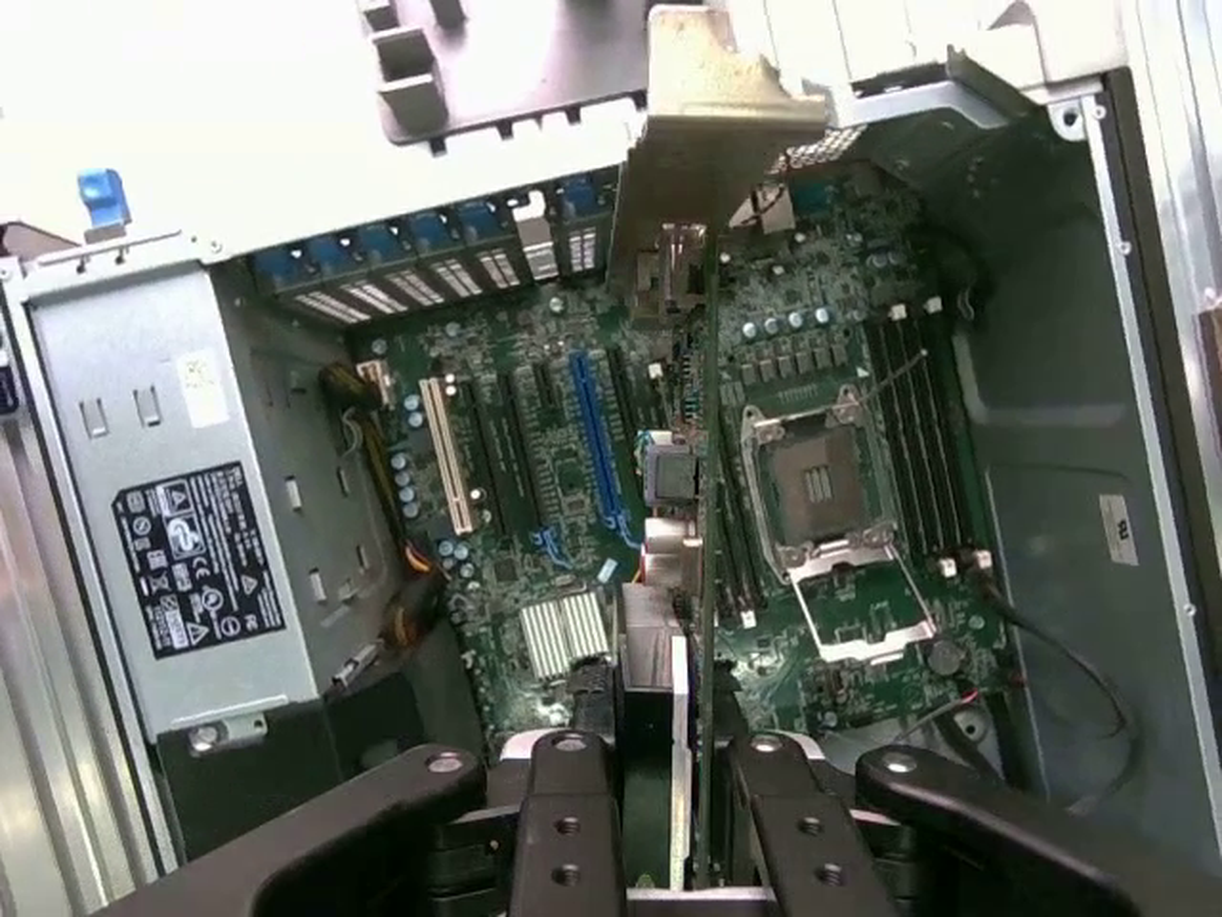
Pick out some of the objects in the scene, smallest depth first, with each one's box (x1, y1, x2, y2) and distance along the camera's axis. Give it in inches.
- blue plastic clip: [76, 168, 132, 229]; 10.7 in
- blue plastic clip: [407, 212, 454, 254]; 11.8 in
- blue plastic clip: [559, 178, 601, 218]; 11.8 in
- blue plastic clip: [456, 203, 504, 243]; 11.9 in
- black RAM slot: [531, 361, 558, 411]; 16.2 in
- black RAM slot: [607, 348, 640, 449]; 16.2 in
- blue PCI slot: [569, 352, 624, 529]; 16.3 in
- black RAM slot: [918, 315, 985, 544]; 16.4 in
- green motherboard: [353, 170, 1006, 749]; 16.4 in
- black RAM slot: [458, 380, 508, 537]; 16.4 in
- black RAM slot: [498, 373, 544, 531]; 16.5 in
- black RAM slot: [718, 416, 768, 611]; 16.6 in
- black RAM slot: [867, 323, 934, 556]; 16.6 in
- CPU socket: [739, 386, 936, 663]; 16.6 in
- black RAM slot: [897, 321, 966, 552]; 16.7 in

